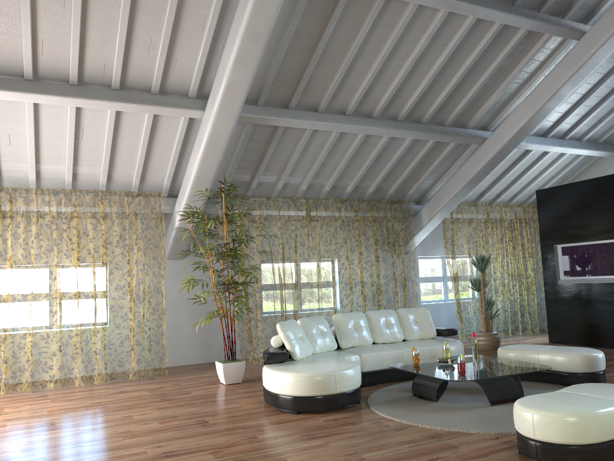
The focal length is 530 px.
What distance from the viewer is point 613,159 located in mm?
9707

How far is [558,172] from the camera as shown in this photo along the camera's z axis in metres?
10.1

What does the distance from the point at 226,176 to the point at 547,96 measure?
15.0ft

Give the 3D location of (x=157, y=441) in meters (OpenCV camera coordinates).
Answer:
(-1.18, 1.66, 4.20)

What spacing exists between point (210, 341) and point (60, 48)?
486cm

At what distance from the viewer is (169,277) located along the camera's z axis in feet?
27.4

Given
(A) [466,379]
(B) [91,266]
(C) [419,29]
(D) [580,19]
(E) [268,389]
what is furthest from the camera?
(B) [91,266]

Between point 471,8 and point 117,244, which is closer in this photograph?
point 471,8

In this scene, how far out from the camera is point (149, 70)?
588 centimetres

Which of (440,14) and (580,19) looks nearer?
(440,14)

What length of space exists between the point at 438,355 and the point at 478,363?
3.24 feet

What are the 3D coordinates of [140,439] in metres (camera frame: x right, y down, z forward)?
(-1.34, 1.68, 4.27)

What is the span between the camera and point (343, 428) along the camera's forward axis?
4.34m

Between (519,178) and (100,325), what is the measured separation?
33.1 ft

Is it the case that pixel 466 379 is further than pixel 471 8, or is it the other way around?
pixel 471 8

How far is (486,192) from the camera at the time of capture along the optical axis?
1009 centimetres

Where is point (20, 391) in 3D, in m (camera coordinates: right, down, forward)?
(-6.86, 3.83, 12.71)

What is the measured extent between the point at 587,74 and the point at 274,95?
13.2 feet

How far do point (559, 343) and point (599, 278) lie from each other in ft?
4.41

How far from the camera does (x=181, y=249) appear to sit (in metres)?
8.18

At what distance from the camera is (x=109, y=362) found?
41.8 feet

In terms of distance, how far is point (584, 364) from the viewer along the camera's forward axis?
5376mm

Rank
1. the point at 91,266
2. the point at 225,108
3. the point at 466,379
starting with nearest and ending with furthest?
the point at 466,379 → the point at 225,108 → the point at 91,266
